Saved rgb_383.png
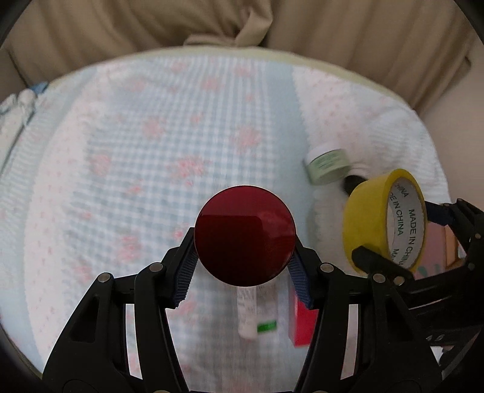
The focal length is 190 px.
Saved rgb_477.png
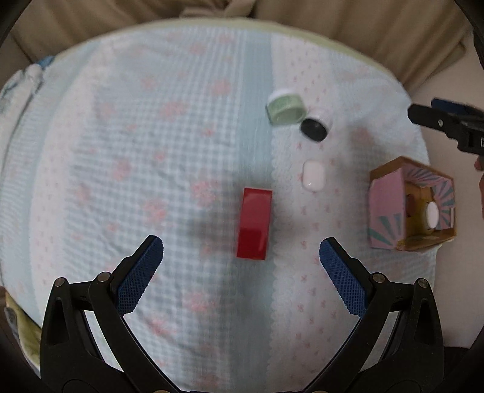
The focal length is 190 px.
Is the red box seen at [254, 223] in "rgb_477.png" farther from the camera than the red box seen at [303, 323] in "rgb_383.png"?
Yes
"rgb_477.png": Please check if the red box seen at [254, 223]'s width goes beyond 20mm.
Yes
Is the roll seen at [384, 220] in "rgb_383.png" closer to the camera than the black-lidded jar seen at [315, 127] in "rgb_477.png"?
Yes
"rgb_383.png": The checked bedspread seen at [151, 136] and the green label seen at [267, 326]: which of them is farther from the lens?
checked bedspread
